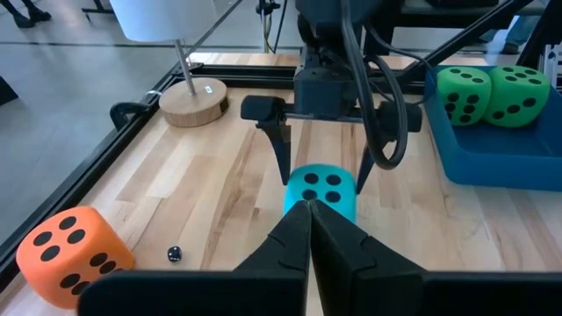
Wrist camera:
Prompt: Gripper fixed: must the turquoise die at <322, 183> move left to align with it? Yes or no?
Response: Yes

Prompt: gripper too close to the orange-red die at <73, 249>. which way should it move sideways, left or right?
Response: Right

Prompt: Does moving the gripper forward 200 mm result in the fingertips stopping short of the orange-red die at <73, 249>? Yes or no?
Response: No

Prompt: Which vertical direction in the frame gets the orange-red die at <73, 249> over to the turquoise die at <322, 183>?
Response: Up

